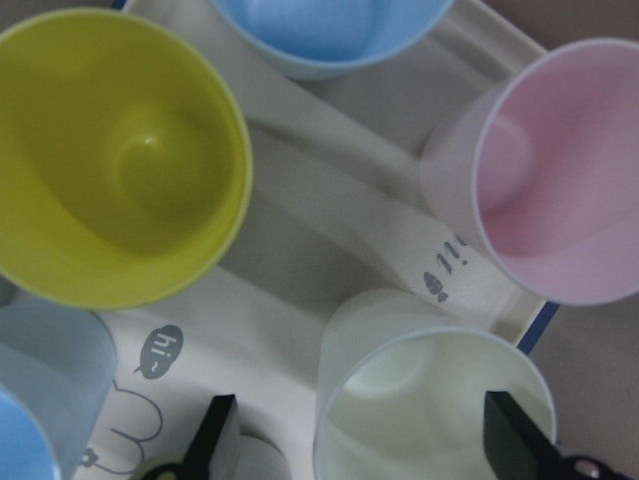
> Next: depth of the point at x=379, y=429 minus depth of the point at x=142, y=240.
~0.028 m.
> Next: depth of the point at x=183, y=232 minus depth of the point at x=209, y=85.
~0.057 m.
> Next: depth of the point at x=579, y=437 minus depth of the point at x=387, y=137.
~0.046 m.
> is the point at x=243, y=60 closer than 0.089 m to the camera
No.
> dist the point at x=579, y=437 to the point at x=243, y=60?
~0.248 m.
